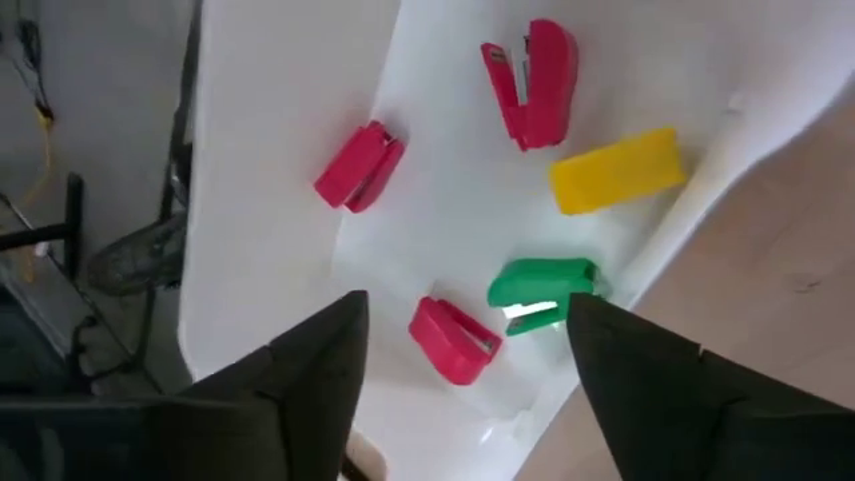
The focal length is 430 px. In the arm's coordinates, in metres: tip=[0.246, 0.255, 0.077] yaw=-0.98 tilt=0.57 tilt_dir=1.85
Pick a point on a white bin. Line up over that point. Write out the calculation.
White bin: at (728, 68)
Where the gripper would land: (549, 266)
Error right in the picture ≈ 0.051 m
Error up in the picture ≈ 0.067 m
Picture right, in the arm's axes = (cos(yaw), sin(yaw)) = (cos(-0.98), sin(-0.98)) = (0.557, -0.830)
Picture up, in the arm's axes = (-sin(yaw), cos(yaw)) = (0.830, 0.557)
Move = error right × picture right + error up × picture up = 0.051 × (0.557, -0.830) + 0.067 × (0.830, 0.557) = (0.084, -0.005) m
Target = tip + move = (0.246, 0.255) + (0.084, -0.005) = (0.330, 0.250) m
Distance to move = √(0.084² + (-0.005)²) = 0.084 m
Lined up before moving (within 0.02 m)? 0.084 ≥ 0.02, so no
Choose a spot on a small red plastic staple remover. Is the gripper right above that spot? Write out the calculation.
Small red plastic staple remover: at (352, 181)
Where the gripper would land: (549, 266)
Error right in the picture ≈ -0.081 m
Error up in the picture ≈ 0.032 m
Picture right, in the arm's axes = (cos(yaw), sin(yaw)) = (cos(-0.98), sin(-0.98)) = (0.557, -0.830)
Picture up, in the arm's axes = (-sin(yaw), cos(yaw)) = (0.830, 0.557)
Move = error right × picture right + error up × picture up = -0.081 × (0.557, -0.830) + 0.032 × (0.830, 0.557) = (-0.019, 0.085) m
Target = tip + move = (0.246, 0.255) + (-0.019, 0.085) = (0.227, 0.340) m
Distance to move = √((-0.019)² + 0.085²) = 0.087 m
Lined up (within 0.02 m)? 0.087 ≥ 0.02, so no
